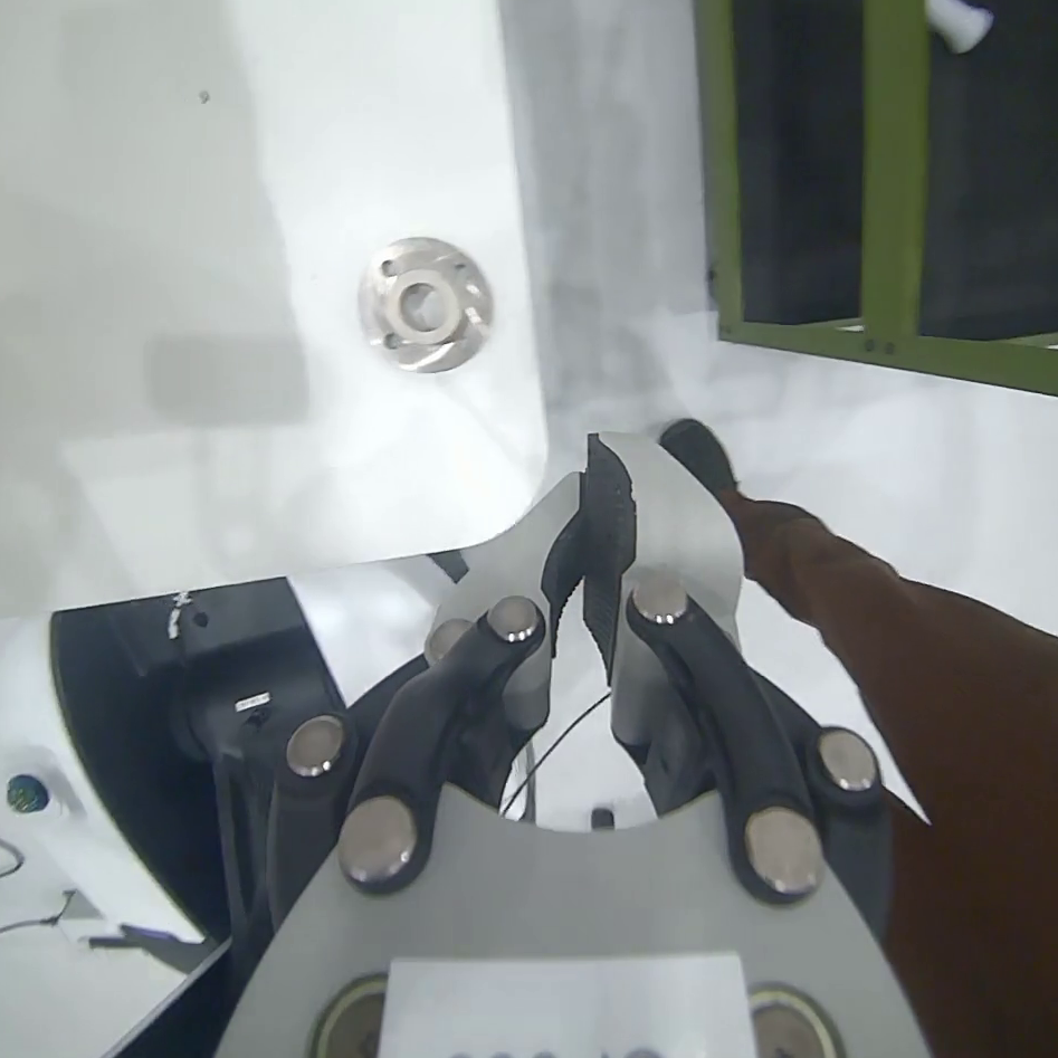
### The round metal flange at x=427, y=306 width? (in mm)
Probably around 56 millimetres.

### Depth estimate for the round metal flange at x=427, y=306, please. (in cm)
I'd estimate 23.3 centimetres.

